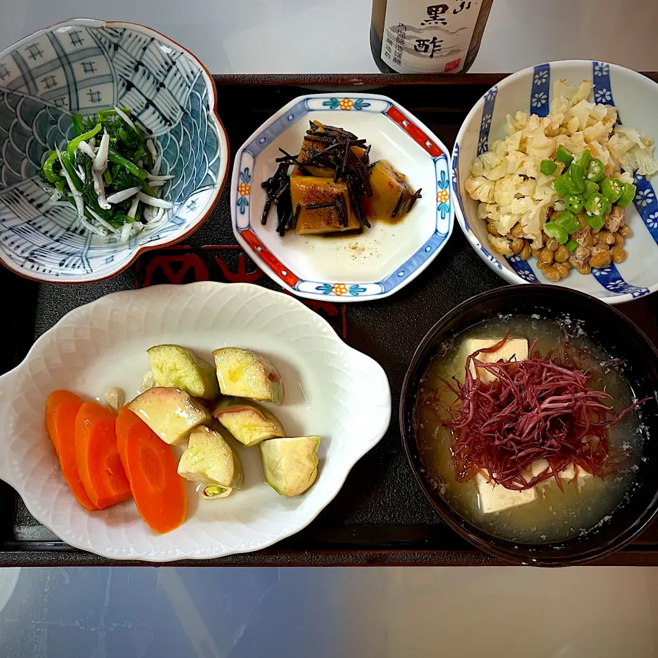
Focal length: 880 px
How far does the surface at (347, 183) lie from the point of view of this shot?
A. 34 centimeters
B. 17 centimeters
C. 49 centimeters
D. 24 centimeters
C
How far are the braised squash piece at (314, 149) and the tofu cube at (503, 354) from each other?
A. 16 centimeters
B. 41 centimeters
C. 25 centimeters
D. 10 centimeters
A
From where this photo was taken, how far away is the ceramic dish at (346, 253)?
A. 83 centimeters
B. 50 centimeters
B
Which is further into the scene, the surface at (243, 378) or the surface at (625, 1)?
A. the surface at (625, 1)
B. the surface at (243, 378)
A
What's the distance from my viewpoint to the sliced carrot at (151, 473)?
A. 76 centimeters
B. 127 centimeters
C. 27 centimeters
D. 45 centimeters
D
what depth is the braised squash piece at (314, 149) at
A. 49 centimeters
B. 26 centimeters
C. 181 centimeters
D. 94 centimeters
A
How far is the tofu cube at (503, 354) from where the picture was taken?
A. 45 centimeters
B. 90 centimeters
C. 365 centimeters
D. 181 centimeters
A
